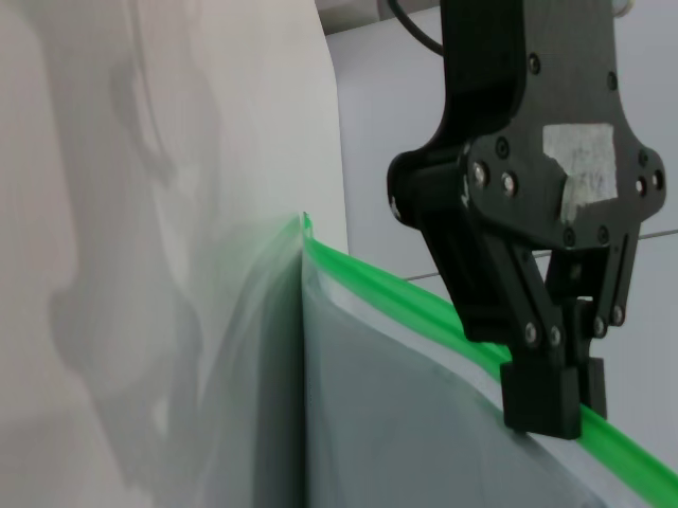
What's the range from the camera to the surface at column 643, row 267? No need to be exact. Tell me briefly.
The camera is separated from the surface at column 643, row 267 by 0.51 metres.
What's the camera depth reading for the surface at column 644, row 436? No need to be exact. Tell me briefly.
The estimated depth of the surface at column 644, row 436 from the camera is 0.47 metres.
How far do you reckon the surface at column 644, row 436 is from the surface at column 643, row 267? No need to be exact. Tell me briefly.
Straight-line distance, the surface at column 644, row 436 to the surface at column 643, row 267: 0.13 metres.
